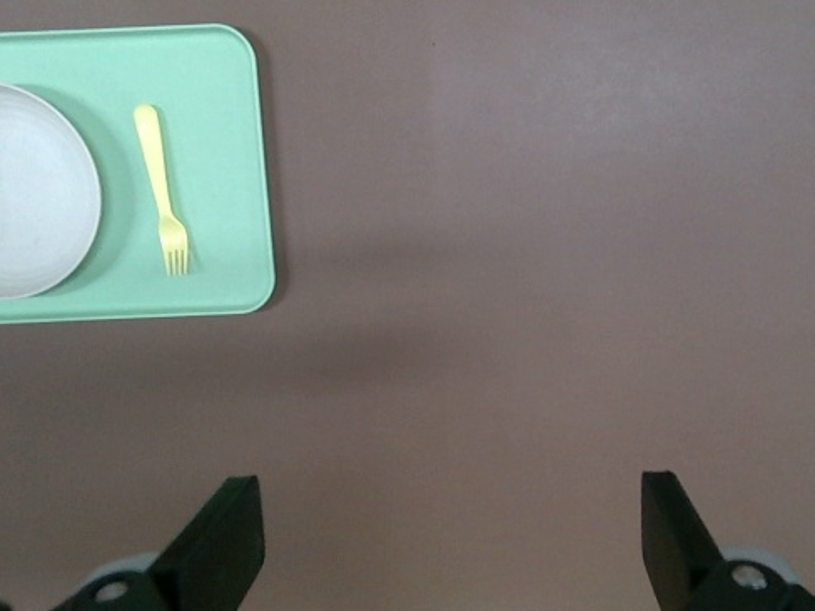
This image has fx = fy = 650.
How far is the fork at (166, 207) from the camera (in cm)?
59.5
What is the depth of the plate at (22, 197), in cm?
60.2
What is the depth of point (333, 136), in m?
0.597
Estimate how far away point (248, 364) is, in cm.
62.7
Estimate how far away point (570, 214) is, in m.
0.607
